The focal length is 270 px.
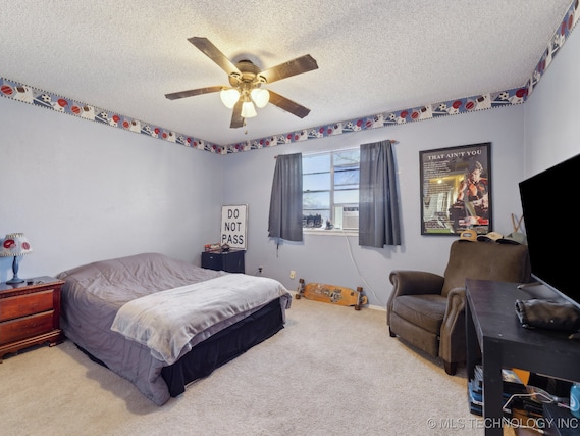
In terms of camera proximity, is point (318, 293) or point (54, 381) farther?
point (318, 293)

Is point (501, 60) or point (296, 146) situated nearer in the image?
point (501, 60)

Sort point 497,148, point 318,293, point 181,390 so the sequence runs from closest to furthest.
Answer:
1. point 181,390
2. point 497,148
3. point 318,293

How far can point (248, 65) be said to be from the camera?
2.08 metres

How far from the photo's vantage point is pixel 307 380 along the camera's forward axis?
79.1 inches

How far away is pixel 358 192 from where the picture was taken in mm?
3757

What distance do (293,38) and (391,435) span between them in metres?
2.60

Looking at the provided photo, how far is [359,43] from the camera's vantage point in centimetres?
204

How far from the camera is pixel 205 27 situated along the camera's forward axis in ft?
6.06

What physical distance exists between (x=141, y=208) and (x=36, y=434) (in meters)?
2.67

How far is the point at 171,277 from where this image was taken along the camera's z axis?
122 inches

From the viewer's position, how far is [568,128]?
1.81 meters

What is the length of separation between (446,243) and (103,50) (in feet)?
12.4

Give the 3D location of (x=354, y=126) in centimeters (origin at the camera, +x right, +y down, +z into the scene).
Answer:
(87, -125, 370)

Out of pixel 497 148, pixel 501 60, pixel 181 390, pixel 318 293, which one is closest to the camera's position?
pixel 181 390

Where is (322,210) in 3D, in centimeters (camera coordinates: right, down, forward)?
(49, -11, 408)

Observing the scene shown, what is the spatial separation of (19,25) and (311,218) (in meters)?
3.43

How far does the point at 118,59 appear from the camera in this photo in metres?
2.24

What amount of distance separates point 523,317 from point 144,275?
3296 millimetres

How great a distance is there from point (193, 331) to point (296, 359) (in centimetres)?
93

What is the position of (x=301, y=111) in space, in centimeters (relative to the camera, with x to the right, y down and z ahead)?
(10, -93, 237)

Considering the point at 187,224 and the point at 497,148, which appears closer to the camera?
the point at 497,148

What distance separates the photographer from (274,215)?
4.27 meters
